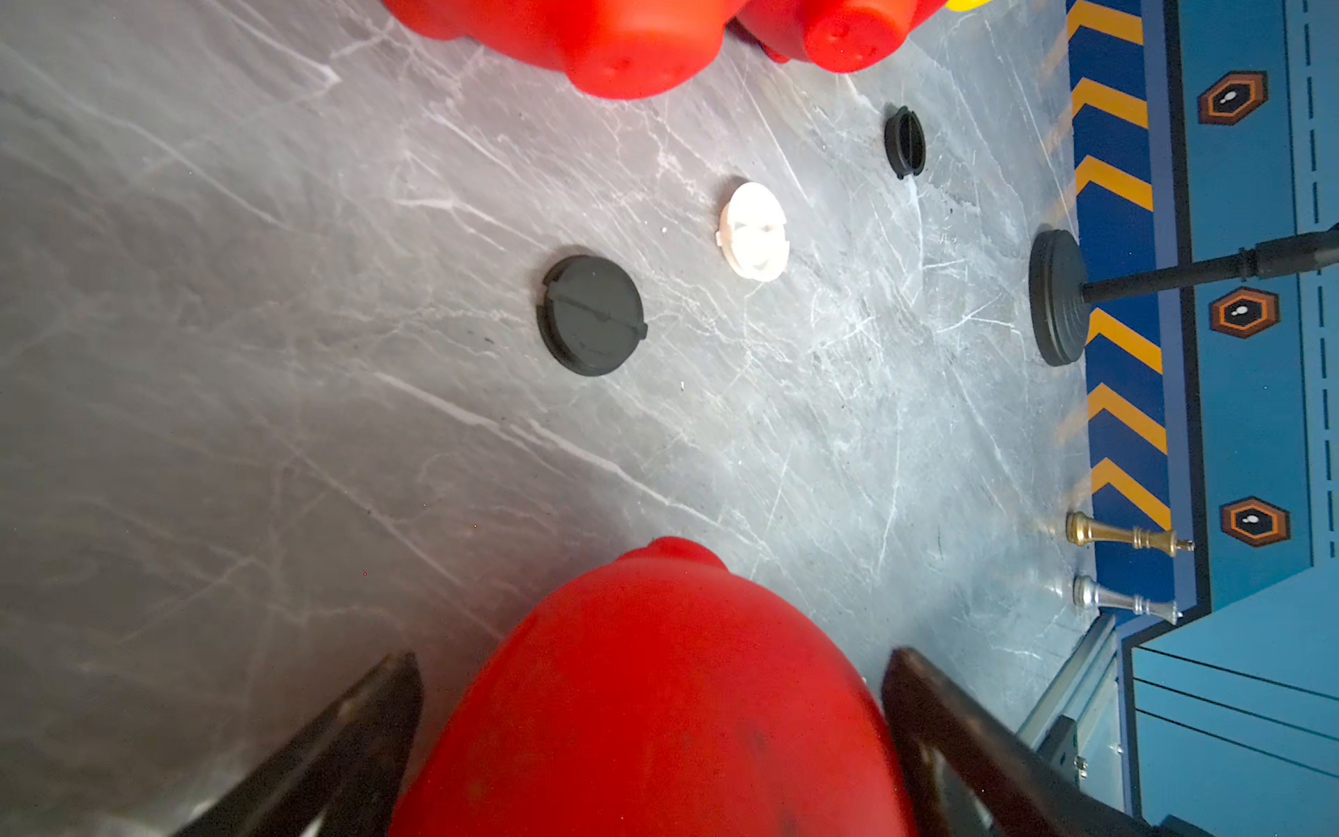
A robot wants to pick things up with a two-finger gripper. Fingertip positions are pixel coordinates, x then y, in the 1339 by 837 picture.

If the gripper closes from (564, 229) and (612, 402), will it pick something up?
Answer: Yes

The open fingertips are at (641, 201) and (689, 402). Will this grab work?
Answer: No

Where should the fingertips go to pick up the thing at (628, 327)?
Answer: [[558, 223], [623, 403]]

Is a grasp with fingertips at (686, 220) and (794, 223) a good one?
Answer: Yes

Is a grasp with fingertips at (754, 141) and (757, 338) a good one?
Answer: Yes

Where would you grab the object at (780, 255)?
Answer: [[725, 160], [769, 310]]

